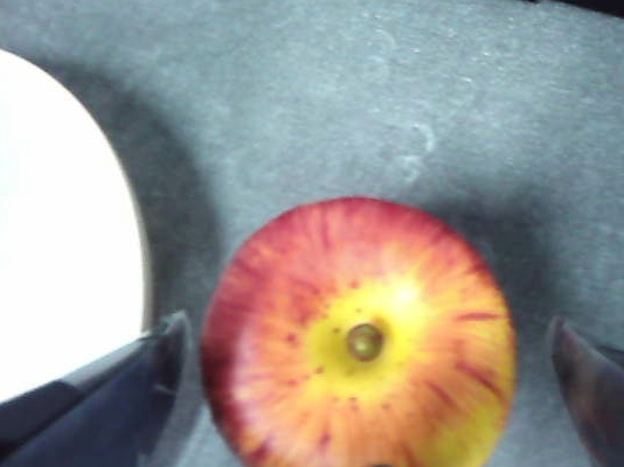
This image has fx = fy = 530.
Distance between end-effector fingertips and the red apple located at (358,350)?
1.3 inches
